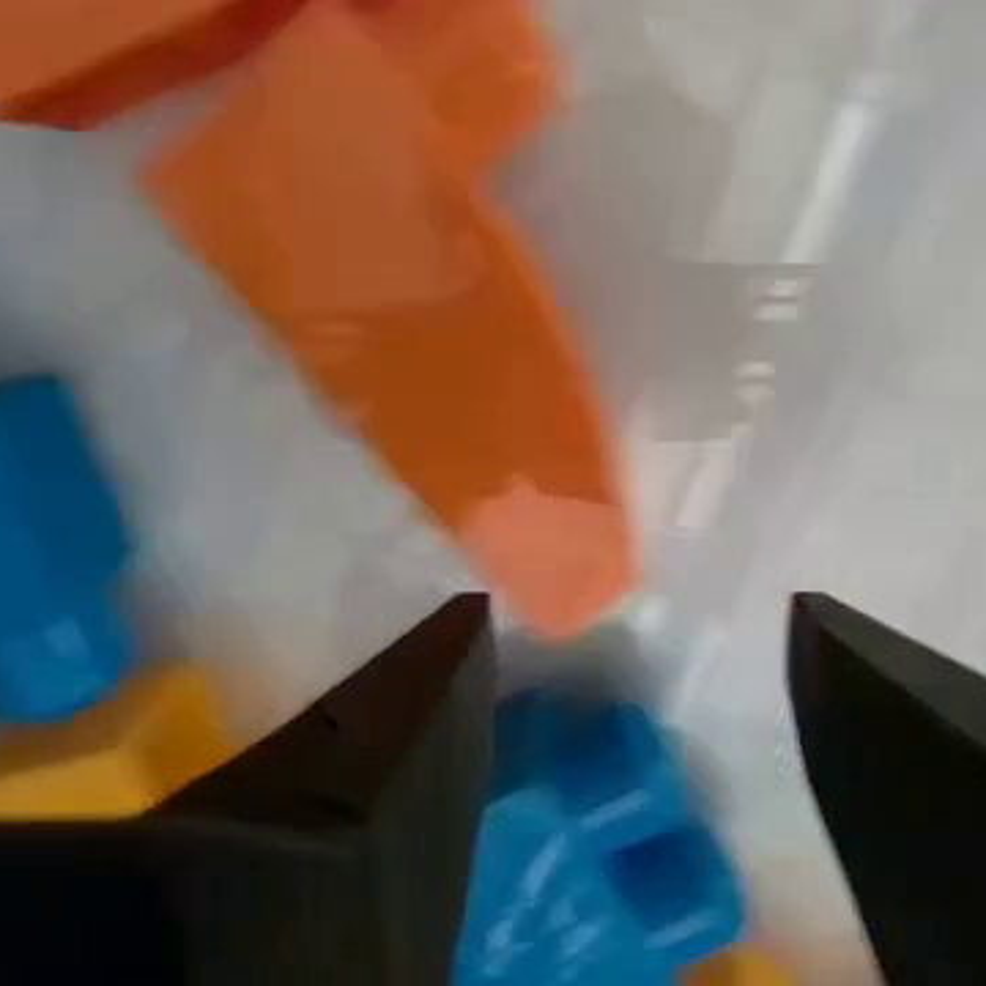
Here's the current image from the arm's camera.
Q: Does nudging the blue block at pixel (598, 850) toward the right edge of the picture mean closing in on the orange block at pixel (420, 302) sideways?
A: no
Q: Moving the center of a region of interest from the orange block at pixel (420, 302) over to the blue block at pixel (598, 850), is the horizontal move to the right or left?
A: right
Q: If a printer prints this photo starting from its top edge, which of the orange block at pixel (420, 302) or the blue block at pixel (598, 850) gets printed first?
A: the orange block
